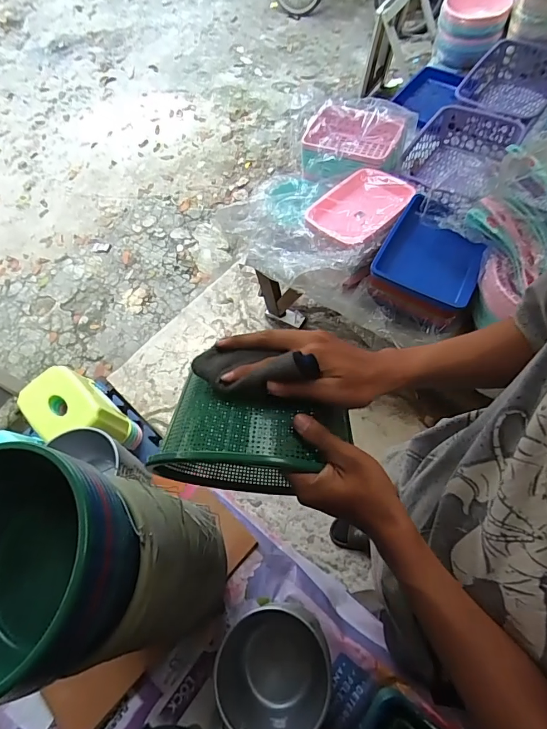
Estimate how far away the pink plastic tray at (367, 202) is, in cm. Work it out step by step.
Edges: (324, 234), (400, 179)
Actual size ≈ 29.0 cm
Apparent size = √((400 - 324)² + (234 - 179)²) = 94 px
Focal length ≈ 410 px
Depth = focal length · actual size / apparent size = 410 · 29.0 / 94 = 126.5 cm
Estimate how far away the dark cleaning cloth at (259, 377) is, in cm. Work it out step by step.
Edges: (190, 368), (319, 376)
Actual size ≈ 13.0 cm
Apparent size = √((319 - 190)² + (376 - 368)²) = 129 px
Depth = focal length · actual size / apparent size = 410 · 13.0 / 129 = 41.3 cm
